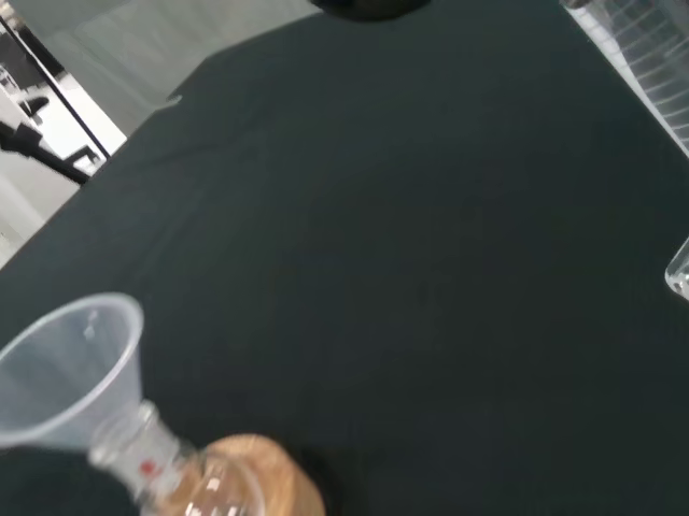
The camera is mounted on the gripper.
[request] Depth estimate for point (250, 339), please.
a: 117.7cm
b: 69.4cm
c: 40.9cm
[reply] c
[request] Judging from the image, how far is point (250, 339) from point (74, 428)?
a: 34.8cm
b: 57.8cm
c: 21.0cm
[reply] c
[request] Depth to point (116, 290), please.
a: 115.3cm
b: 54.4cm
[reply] b
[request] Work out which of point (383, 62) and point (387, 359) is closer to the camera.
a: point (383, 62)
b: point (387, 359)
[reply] b
